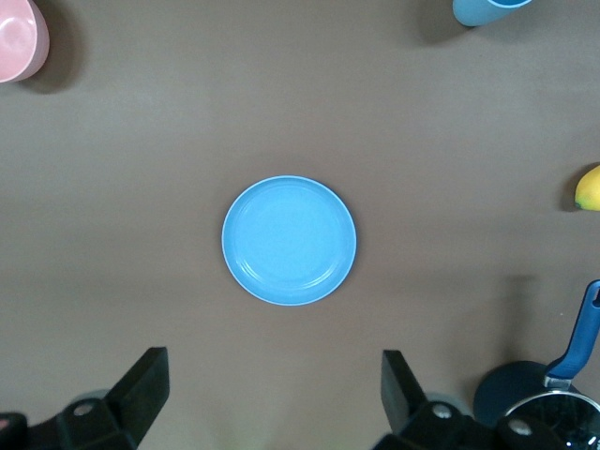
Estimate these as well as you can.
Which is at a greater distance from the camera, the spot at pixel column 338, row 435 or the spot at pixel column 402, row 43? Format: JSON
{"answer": "spot at pixel column 338, row 435"}
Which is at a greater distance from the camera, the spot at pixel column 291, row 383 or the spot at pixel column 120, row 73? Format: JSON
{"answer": "spot at pixel column 291, row 383"}
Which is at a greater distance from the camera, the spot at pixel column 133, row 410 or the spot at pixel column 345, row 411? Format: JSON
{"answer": "spot at pixel column 345, row 411"}
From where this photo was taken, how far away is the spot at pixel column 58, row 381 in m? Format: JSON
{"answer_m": 0.636}
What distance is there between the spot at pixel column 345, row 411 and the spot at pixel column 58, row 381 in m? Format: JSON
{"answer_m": 0.508}
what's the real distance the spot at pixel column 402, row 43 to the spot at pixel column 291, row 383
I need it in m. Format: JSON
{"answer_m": 0.557}
